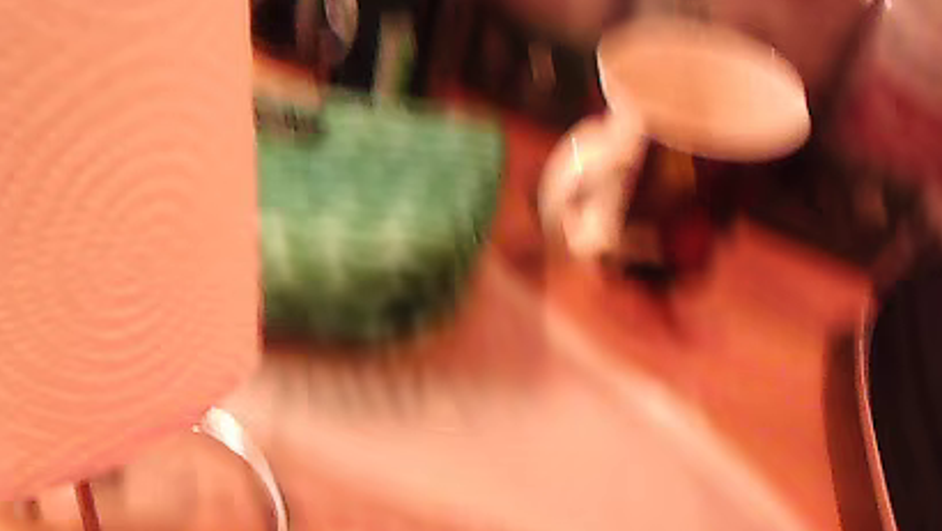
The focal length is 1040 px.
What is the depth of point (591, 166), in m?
0.40
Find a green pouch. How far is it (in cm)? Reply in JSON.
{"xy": [377, 194], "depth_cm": 39.3}
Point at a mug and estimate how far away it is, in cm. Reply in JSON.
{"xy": [708, 104], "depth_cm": 43.1}
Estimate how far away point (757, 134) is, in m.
0.40
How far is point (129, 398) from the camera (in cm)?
21.5
